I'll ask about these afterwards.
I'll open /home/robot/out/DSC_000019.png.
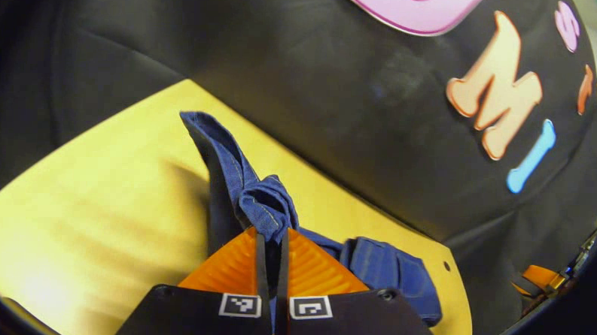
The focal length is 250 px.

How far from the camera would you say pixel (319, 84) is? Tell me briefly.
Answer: 39.2 cm, roughly.
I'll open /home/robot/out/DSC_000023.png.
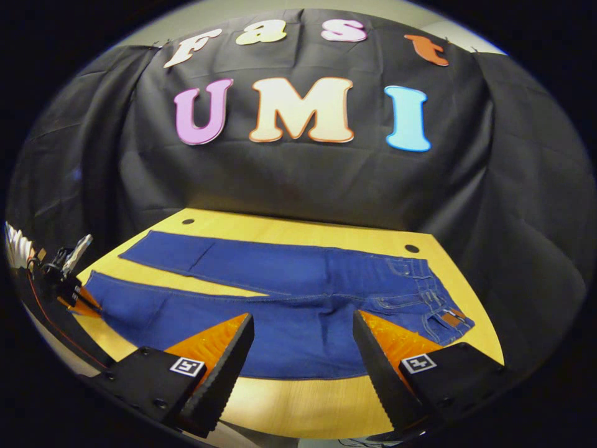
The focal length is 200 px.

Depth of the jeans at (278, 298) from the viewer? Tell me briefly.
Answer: Approximately 37.8 cm.
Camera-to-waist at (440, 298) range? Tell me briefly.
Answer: It's 32.9 cm away.
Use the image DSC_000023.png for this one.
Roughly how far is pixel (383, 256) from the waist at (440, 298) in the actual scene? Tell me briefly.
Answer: Around 21.4 cm.
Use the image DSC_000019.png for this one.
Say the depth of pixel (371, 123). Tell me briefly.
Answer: 43.6 cm or so.
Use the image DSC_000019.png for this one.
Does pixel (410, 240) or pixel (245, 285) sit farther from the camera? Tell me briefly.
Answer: The farther one is pixel (410, 240).
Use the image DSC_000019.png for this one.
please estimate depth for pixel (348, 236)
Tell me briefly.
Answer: Estimated at 43.8 cm.
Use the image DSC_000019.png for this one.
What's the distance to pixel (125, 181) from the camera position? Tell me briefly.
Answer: The camera is 22.2 cm from pixel (125, 181).
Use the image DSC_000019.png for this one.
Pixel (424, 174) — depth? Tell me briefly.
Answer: The depth is 51.5 cm.
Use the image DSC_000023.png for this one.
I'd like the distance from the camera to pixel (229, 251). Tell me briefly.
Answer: I'd estimate 53.2 cm.
